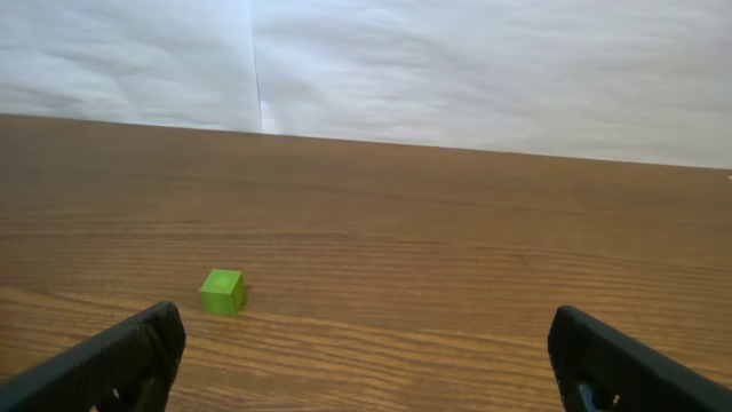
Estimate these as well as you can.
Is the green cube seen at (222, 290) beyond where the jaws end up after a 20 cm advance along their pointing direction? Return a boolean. False
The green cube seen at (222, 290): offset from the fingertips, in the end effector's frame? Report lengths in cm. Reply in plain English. Measured from the fingertips in the gripper's frame, the green cube seen at (222, 290) lies 12 cm left, 13 cm down and 16 cm forward.
